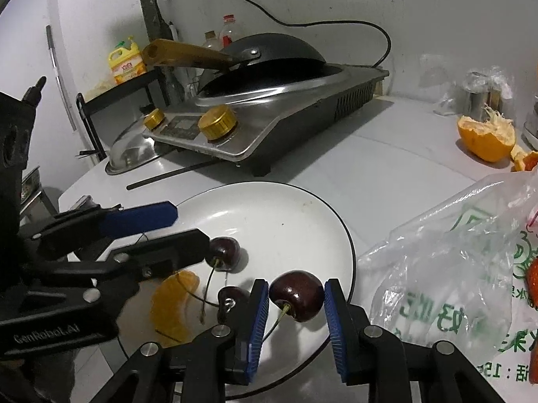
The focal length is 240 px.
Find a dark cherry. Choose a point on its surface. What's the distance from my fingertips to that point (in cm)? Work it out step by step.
Where the fingertips would meet: pixel (298, 289), depth: about 12.9 cm
Dark cherry: pixel (297, 295), depth: about 11.0 cm
Forward = object depth - fingertip depth = 11.0 - 12.9 = -1.9 cm
Right of the fingertips: about 0.0 cm
Down from the fingertips: about -0.2 cm
Total distance = sqrt(forward^2 + right^2 + down^2) = sqrt((-1.9)^2 + 0.0^2 + (-0.2)^2) = 1.9 cm
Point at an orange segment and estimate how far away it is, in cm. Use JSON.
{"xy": [174, 307], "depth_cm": 14.7}
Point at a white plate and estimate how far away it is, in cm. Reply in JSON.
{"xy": [299, 217], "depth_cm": 19.5}
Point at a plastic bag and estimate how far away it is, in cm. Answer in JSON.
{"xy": [476, 264], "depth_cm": 13.7}
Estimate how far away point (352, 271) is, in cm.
13.2
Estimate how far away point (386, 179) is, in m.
0.251
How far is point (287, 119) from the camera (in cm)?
23.4
